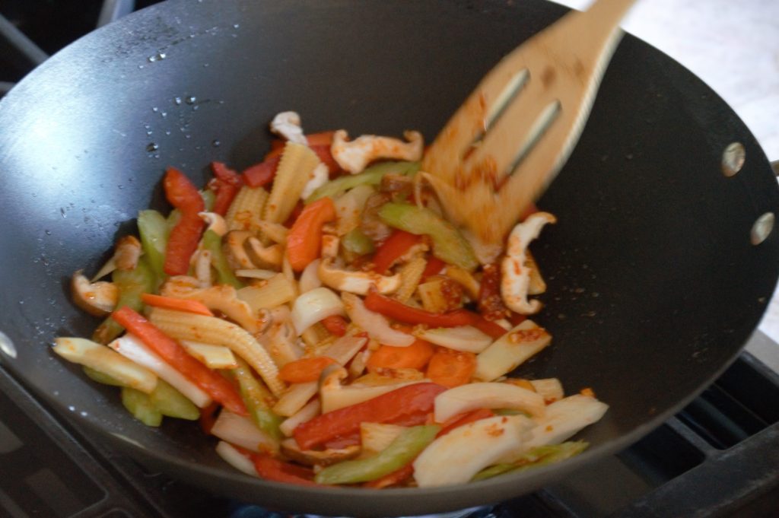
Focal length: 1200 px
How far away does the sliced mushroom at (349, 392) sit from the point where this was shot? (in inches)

It's about 20.7 in away.

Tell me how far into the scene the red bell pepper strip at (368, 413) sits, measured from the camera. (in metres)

It's roughly 0.517 m from the lens.

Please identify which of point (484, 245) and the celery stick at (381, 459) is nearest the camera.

the celery stick at (381, 459)

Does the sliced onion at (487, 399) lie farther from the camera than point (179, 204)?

no

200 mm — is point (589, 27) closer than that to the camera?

no

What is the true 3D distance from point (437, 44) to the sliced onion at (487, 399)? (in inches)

Around 8.3 in, point to point.

